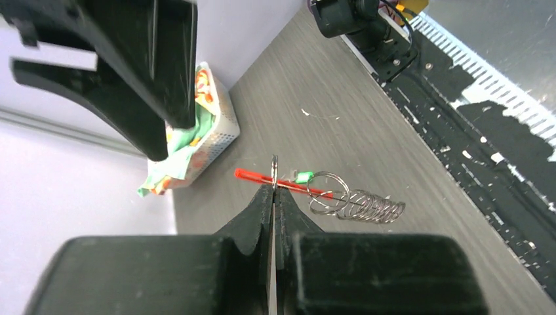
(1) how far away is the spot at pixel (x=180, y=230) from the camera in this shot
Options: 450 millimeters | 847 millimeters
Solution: 847 millimeters
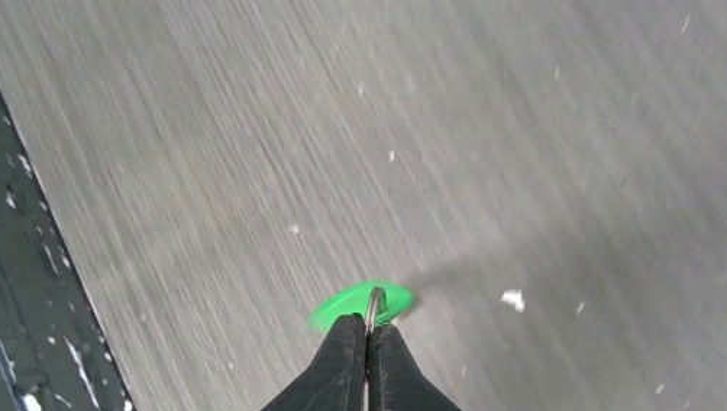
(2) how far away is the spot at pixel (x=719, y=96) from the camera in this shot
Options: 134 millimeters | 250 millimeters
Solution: 250 millimeters
